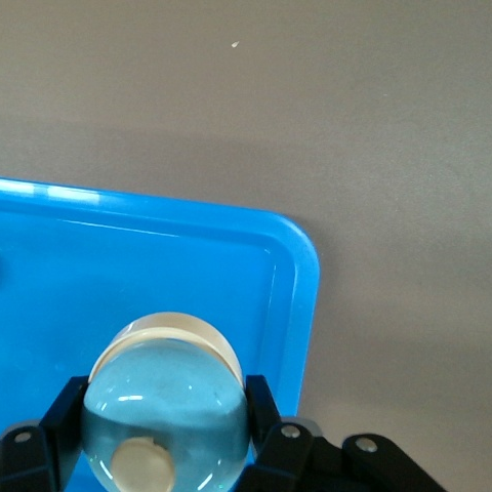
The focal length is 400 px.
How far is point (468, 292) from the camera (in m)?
0.247
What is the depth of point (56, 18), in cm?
27.0
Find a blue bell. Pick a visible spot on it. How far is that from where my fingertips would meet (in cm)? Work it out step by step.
Where the fingertips would meet: pixel (166, 392), depth ~ 16.4 cm
Blue bell: pixel (166, 405), depth ~ 11.9 cm
Ahead = object depth - fingertip depth = 11.9 - 16.4 = -4.5 cm
Right of the fingertips ~ 0.3 cm
Down from the fingertips ~ -1.2 cm
Straight-line distance = sqrt(ahead**2 + right**2 + down**2) = sqrt((-4.5)**2 + 0.3**2 + (-1.2)**2) = 4.7 cm
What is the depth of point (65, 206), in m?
0.248
